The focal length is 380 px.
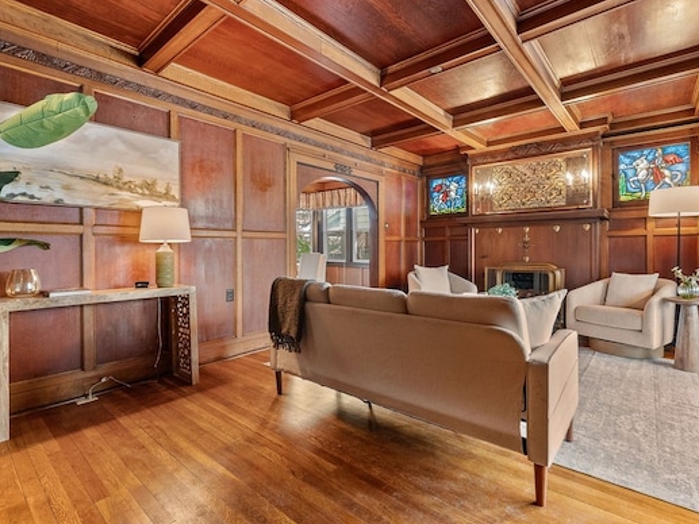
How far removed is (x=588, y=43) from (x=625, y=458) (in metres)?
3.12

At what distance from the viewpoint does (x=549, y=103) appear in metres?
3.92

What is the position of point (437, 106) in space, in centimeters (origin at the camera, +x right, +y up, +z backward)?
(105, 186, -446)

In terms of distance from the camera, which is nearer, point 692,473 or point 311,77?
point 692,473

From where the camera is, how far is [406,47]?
3.12 metres

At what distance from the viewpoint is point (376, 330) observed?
2273 mm

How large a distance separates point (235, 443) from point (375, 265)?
4205 millimetres

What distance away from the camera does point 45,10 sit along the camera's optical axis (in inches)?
108

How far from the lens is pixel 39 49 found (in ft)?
9.40

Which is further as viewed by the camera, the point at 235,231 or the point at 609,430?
the point at 235,231

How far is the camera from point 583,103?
172 inches

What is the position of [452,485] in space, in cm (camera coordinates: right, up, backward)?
(50, -109, -182)

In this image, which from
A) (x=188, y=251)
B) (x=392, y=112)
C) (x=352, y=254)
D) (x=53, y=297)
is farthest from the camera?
(x=352, y=254)

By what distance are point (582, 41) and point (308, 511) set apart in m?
3.84

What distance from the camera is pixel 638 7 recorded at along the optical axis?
260 centimetres

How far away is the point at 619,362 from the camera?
3682mm

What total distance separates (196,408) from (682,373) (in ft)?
13.6

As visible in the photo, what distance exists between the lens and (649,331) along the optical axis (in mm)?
3646

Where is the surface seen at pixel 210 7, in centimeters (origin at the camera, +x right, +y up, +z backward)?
(-90, 165, -247)

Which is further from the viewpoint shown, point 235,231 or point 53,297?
point 235,231

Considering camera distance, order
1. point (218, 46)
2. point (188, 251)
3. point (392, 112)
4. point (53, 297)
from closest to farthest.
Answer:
point (53, 297), point (218, 46), point (188, 251), point (392, 112)

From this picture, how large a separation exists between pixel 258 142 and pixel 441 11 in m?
2.40

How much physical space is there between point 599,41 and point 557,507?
341 cm
